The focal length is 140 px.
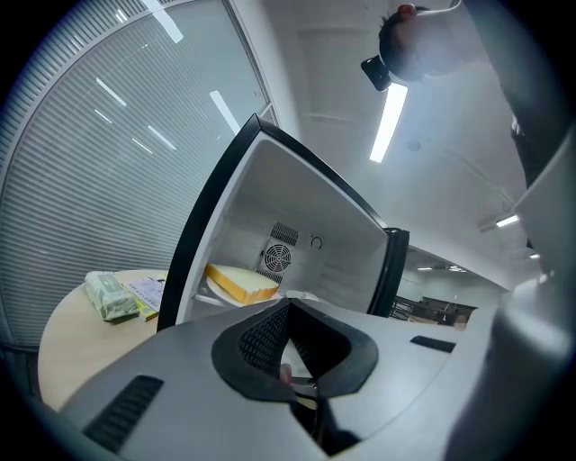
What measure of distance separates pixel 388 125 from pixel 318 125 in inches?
46.92

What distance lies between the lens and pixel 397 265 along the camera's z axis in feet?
0.927

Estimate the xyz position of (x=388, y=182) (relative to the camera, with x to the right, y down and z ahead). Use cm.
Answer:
(204.2, -100.0, 229.1)

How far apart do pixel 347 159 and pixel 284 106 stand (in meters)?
1.649

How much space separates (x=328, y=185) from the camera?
216mm

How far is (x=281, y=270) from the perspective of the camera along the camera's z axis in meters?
0.395

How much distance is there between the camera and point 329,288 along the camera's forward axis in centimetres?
39.8

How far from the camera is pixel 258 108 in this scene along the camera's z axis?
1030 millimetres

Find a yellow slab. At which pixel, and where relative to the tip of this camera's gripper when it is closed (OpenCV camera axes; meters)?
(238,282), offset (-0.084, 0.027, 0.092)

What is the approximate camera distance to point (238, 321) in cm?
6.9

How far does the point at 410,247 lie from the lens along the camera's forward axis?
7.621 feet

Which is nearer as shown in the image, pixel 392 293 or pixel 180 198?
pixel 392 293

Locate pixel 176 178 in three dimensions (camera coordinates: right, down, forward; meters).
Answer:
(-0.667, -0.322, 0.663)

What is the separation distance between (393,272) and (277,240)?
1.061ft

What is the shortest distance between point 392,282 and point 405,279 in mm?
5006

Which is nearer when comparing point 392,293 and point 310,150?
point 310,150

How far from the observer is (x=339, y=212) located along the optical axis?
0.930 feet

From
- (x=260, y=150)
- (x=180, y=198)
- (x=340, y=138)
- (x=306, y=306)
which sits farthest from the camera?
(x=340, y=138)
